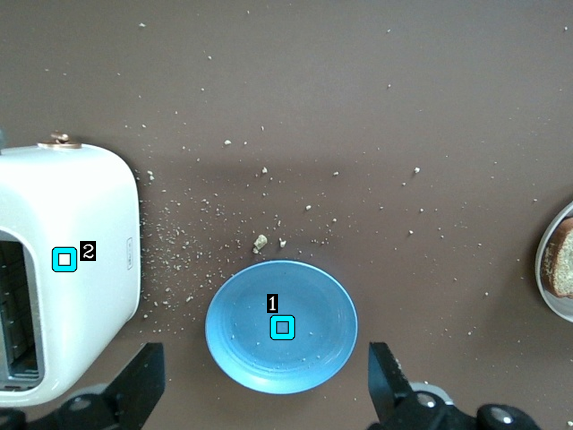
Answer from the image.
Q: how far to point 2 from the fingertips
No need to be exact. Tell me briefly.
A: The separation between the fingertips and point 2 measures 21 cm.
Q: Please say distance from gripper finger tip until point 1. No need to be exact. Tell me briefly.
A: Measured from the fingertips, point 1 is 32 cm away.
